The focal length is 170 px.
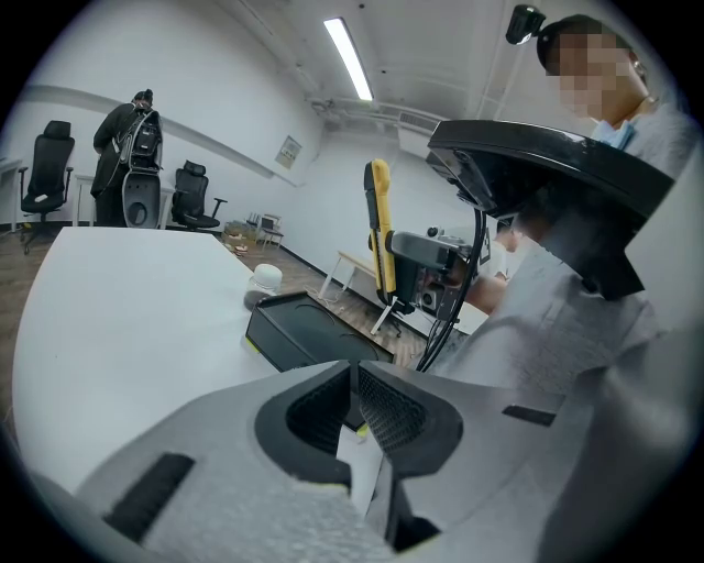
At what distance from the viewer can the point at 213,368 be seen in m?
0.180

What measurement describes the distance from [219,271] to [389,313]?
2462mm

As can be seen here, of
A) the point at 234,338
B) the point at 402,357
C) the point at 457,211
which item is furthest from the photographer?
the point at 457,211

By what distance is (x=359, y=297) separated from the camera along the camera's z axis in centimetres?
282.9

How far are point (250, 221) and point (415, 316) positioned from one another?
10.763 ft

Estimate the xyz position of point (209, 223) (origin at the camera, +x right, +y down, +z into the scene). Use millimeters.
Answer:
(-1638, -646, 1489)

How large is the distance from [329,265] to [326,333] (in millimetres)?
2741

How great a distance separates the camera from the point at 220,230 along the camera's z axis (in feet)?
7.362

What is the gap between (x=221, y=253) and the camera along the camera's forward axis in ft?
1.647

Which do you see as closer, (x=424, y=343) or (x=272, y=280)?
(x=272, y=280)

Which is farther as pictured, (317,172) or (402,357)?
(317,172)

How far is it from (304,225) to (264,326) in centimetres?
314.5

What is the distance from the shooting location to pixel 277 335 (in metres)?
0.224

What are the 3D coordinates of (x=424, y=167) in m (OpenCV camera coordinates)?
(1.146, -1.839, 2.285)

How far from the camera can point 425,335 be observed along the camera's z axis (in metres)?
2.494

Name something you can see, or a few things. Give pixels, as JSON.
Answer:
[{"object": "knife", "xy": [380, 227]}]

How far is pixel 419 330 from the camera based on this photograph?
2517 millimetres

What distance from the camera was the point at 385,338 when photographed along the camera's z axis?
6.579 ft
